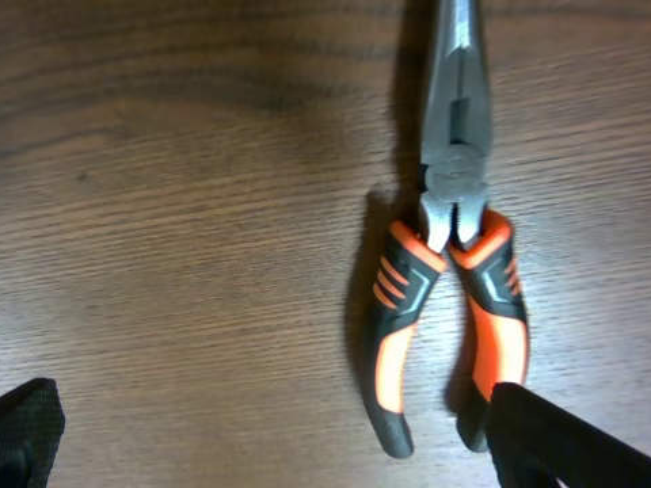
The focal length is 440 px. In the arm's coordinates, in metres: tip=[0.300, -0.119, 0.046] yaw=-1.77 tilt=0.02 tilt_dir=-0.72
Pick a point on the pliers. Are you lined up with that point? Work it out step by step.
Pliers: pixel (461, 225)
Going straight down, the gripper lands at: (271, 279)
Gap right in the image ≈ 0.053 m
Gap up in the image ≈ 0.025 m
Image right, in the arm's axes = (cos(yaw), sin(yaw)) = (cos(-1.77), sin(-1.77)) = (-0.198, -0.980)
Image up, in the arm's axes = (-sin(yaw), cos(yaw)) = (0.980, -0.198)
Move = gap right × image right + gap up × image up = 0.053 × (-0.198, -0.980) + 0.025 × (0.980, -0.198) = (0.014, -0.057) m
Target = tip + move = (0.300, -0.119) + (0.014, -0.057) = (0.314, -0.176) m
Distance to move = √(0.014² + (-0.057)²) = 0.059 m
Lined up (within 0.02 m)? 0.059 ≥ 0.02, so no
